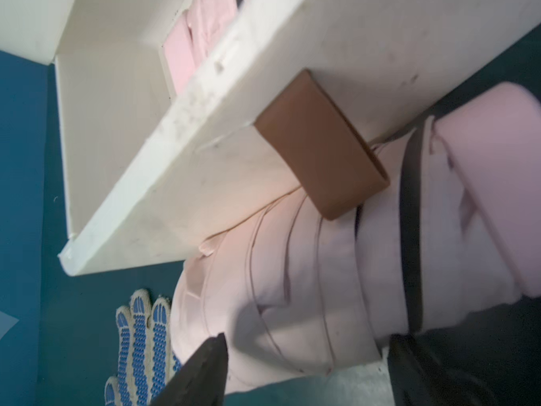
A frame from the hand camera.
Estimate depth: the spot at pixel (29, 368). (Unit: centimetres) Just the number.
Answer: 50.5
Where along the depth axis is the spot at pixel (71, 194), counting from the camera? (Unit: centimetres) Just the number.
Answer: 13.9
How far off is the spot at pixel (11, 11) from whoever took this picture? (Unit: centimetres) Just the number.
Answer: 15.8
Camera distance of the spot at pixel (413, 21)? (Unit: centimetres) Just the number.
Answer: 5.9
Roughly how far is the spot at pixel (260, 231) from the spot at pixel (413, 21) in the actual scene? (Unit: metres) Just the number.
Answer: 0.081
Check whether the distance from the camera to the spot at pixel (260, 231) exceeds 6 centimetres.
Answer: yes
